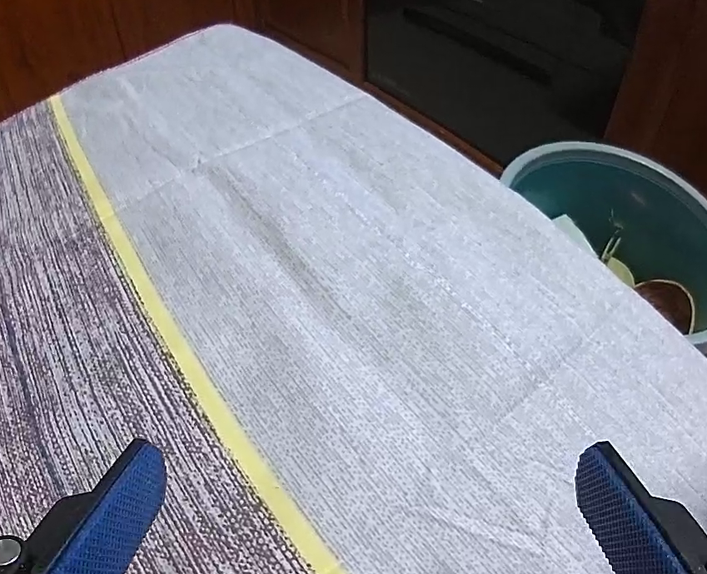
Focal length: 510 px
Q1. How far into the scene is point [697, 2], counting from the camera?
A1. 45.9 cm.

Q2. Tell me whether point [84, 35] is closer to the camera than point [252, 318]. Yes or no?
A2. No.

Q3. ok so point [346, 528] and point [22, 51], which one is further away from the camera in this shot
A3. Point [22, 51].

